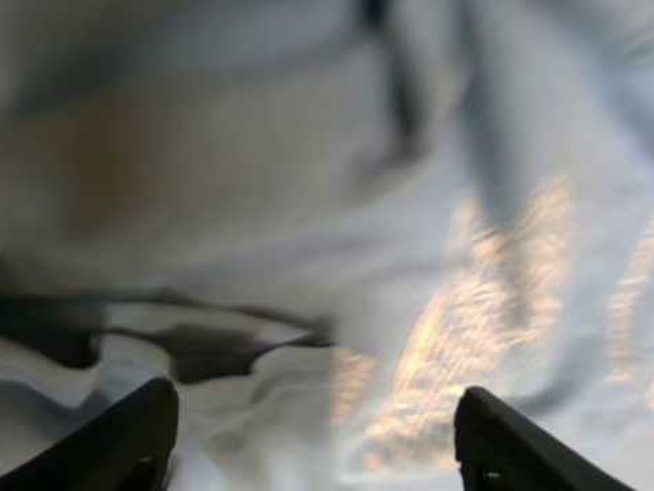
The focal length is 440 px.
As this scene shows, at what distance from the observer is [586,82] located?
0.135 metres

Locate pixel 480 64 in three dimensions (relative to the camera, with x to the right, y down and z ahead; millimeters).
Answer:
(43, -50, 123)

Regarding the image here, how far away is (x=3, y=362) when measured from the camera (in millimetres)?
114

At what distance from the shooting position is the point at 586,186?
15.2cm

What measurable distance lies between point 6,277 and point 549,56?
158 millimetres

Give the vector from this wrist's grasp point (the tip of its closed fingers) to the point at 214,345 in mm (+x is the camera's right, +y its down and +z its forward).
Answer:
(-31, -4, 35)

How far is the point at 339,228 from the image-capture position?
0.427 feet

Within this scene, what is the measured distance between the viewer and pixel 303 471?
15.4cm

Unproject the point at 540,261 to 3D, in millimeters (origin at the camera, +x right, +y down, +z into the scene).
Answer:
(75, 6, 157)

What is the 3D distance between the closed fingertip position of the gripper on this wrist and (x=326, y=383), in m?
0.052

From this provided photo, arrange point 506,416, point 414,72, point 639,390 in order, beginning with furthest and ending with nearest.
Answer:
point 639,390, point 414,72, point 506,416

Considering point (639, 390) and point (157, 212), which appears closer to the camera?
point (157, 212)

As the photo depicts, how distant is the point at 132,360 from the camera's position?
0.407 feet

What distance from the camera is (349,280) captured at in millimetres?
136

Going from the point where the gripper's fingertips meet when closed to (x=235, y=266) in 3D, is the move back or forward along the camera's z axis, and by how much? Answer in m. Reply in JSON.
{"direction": "forward", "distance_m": 0.029}

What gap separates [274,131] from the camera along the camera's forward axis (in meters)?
0.115

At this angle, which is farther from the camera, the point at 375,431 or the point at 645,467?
the point at 645,467

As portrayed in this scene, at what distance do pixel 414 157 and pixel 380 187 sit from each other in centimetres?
1.3

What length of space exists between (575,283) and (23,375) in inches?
7.19

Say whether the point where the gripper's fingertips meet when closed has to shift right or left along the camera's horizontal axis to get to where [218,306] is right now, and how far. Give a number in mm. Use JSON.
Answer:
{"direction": "left", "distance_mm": 29}

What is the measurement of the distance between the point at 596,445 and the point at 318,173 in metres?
0.186

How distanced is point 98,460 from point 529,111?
0.450ft

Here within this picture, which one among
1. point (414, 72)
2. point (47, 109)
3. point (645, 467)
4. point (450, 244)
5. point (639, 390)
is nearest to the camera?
point (47, 109)

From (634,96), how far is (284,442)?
6.34 inches

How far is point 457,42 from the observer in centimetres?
11.9

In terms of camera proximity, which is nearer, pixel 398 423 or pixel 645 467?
pixel 398 423

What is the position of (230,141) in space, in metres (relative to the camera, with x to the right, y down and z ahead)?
(-0.025, -0.027, 0.113)
